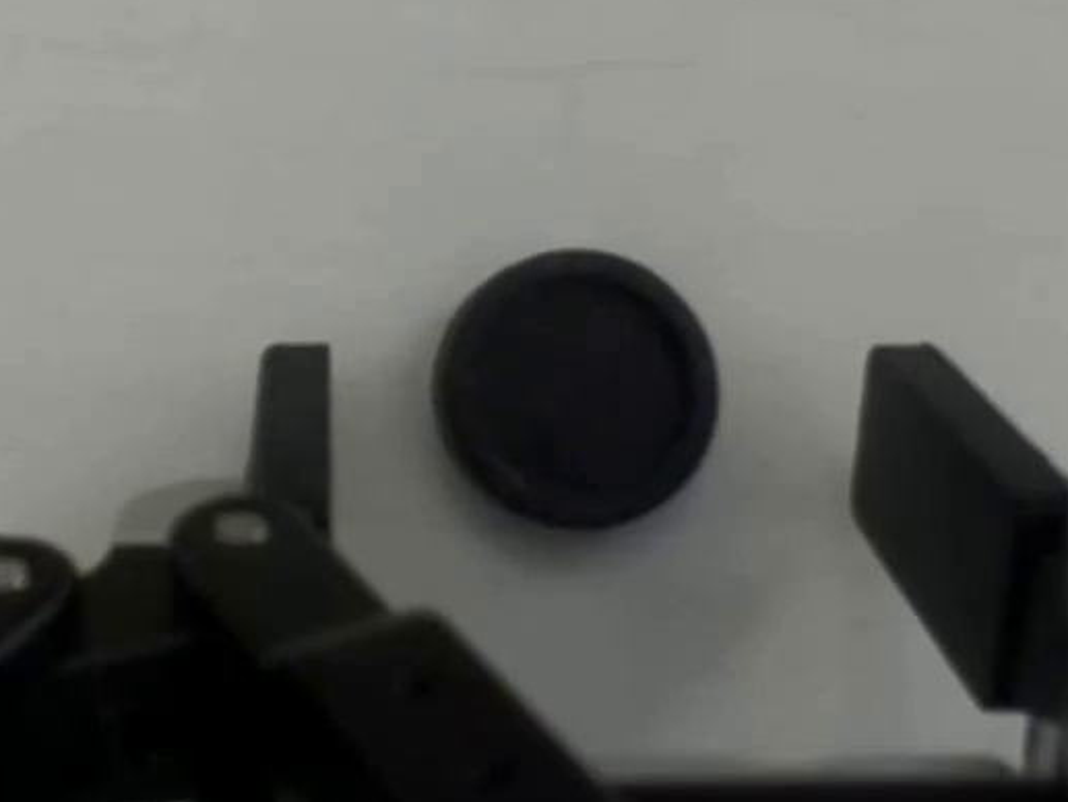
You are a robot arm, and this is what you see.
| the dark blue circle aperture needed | 3.2 cm. |
